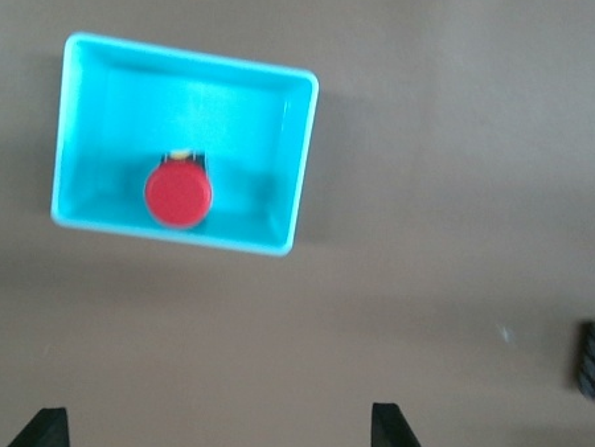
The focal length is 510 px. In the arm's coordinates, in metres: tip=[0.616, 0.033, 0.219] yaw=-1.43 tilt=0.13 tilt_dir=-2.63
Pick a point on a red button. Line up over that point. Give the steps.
Red button: at (179, 192)
Where the gripper would land: (226, 245)
Error right in the picture ≈ -0.025 m
Error up in the picture ≈ 0.052 m
Picture right, in the arm's axes = (cos(yaw), sin(yaw)) = (cos(-1.43), sin(-1.43)) = (0.140, -0.990)
Picture up, in the arm's axes = (-sin(yaw), cos(yaw)) = (0.990, 0.140)
Move = error right * picture right + error up * picture up = -0.025 * (0.140, -0.990) + 0.052 * (0.990, 0.140) = (0.048, 0.032) m
Goal = tip + move = (0.616, 0.033) + (0.048, 0.032) = (0.664, 0.065) m
Distance to move = sqrt(0.048^2 + 0.032^2) = 0.058 m
Lined up to begin with (within 0.02 m)? 0.058 >= 0.02, so no
